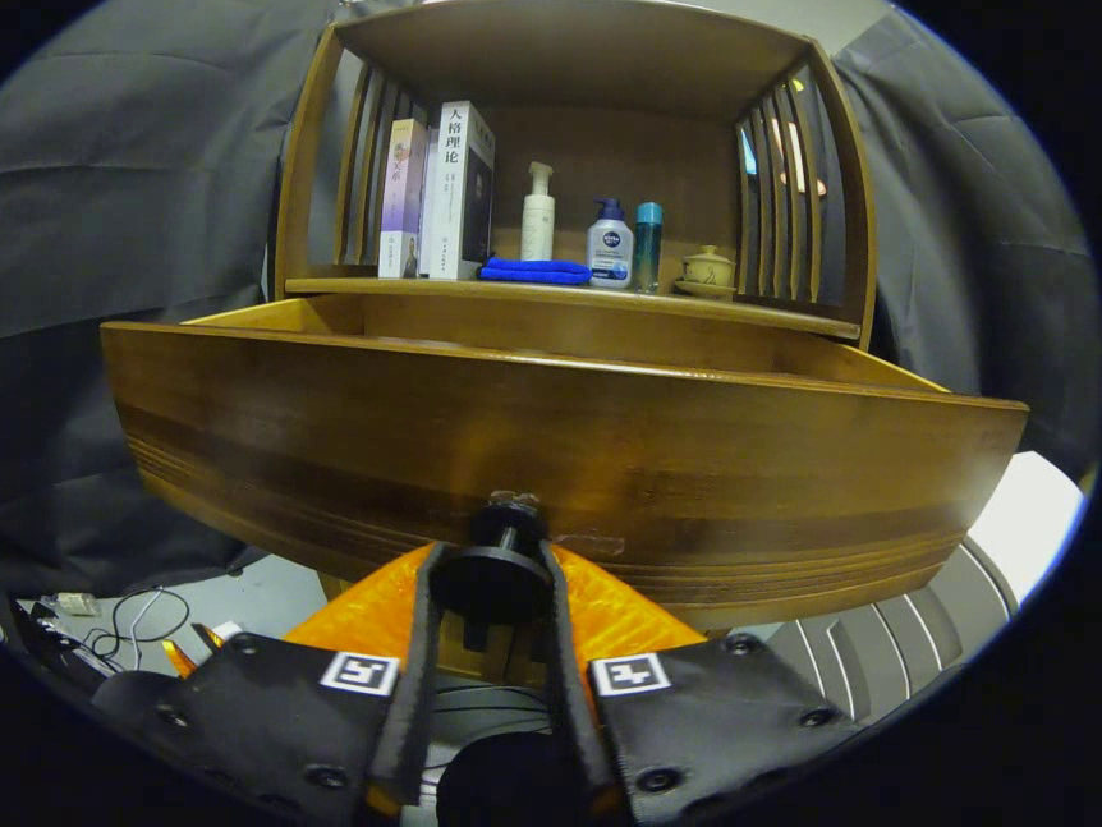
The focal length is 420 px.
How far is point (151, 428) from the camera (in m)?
0.179
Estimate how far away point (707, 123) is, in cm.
50.4
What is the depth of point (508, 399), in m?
0.128
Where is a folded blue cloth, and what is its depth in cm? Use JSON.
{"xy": [535, 266], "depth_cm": 47.5}
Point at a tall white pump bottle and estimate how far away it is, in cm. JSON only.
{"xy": [538, 210], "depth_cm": 50.6}
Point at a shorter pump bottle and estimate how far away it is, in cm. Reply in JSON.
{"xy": [610, 246], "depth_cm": 49.4}
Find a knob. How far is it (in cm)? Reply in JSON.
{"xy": [496, 578], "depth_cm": 10.8}
